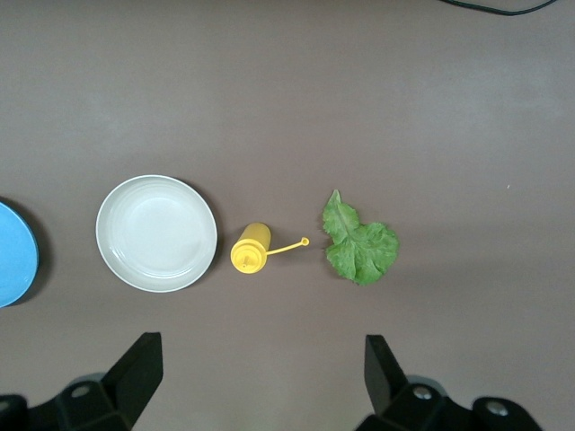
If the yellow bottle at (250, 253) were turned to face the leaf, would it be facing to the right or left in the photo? right
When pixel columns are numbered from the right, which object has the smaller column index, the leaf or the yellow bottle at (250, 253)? the leaf
